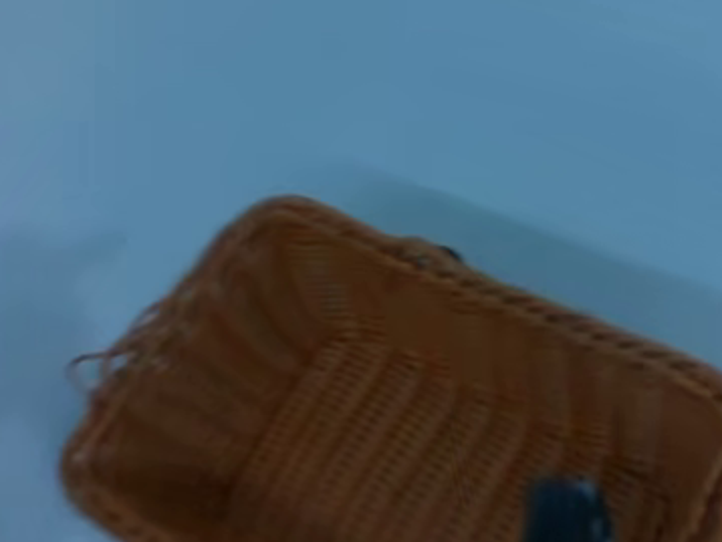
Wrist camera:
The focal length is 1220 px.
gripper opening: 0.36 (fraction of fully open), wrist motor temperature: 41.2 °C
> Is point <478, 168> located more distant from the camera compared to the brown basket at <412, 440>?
Yes.
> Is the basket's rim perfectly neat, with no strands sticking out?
No, a loose strand sticks out.
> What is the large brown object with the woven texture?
It is a wicker-style basket.
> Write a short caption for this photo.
Woven basket on a pale bluish surface
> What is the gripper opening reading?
The gripper opening reads 0.36 of fully open.
